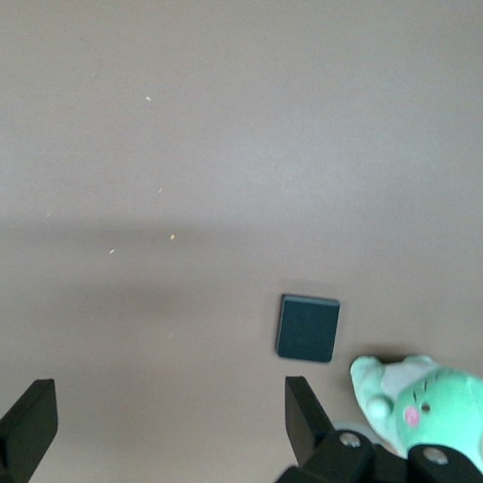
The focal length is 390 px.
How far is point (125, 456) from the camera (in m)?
0.549
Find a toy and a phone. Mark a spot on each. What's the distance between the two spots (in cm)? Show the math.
Toy: pixel (436, 408), depth ≈ 35.1 cm
Phone: pixel (307, 328), depth ≈ 50.0 cm
Difference in the image plane ≈ 8.5 cm
Depth difference = 50.0 - 35.1 = 14.9 cm
Distance = sqrt(difference in the image plane^2 + depth difference^2) = sqrt(8.5^2 + 14.9^2) = 17.2 cm
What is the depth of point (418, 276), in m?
0.488
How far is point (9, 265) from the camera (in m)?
0.530
